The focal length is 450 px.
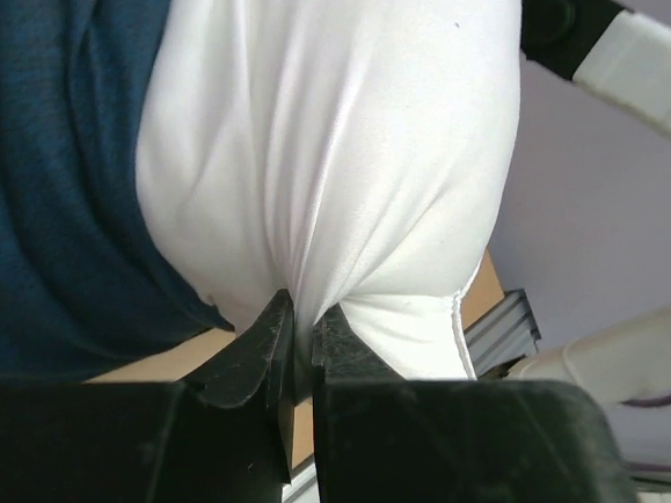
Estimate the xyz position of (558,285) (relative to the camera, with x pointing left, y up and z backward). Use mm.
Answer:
(-349, -54, -716)

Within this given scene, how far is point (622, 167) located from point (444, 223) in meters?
0.557

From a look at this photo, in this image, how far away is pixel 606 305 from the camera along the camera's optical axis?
2.217ft

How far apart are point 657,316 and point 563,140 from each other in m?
0.366

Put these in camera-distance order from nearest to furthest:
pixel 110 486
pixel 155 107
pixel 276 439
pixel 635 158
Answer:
pixel 110 486
pixel 276 439
pixel 155 107
pixel 635 158

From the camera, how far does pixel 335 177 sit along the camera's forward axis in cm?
14.6

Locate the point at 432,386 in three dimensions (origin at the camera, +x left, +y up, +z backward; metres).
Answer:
(-0.007, -0.010, -0.034)

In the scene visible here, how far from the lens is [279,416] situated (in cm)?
8.5

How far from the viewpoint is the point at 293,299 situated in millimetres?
137

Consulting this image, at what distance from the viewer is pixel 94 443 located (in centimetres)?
3.1

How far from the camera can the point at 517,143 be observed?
68.5 centimetres

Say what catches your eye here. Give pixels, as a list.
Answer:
- pillowcase (43, 176)

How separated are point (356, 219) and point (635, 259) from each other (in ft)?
2.081

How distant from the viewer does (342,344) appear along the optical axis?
9.7cm

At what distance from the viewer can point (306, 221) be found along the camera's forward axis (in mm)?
141

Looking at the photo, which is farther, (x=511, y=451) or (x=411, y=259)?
(x=411, y=259)

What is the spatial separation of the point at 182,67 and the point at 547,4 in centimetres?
29.3

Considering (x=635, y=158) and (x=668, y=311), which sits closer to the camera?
(x=668, y=311)
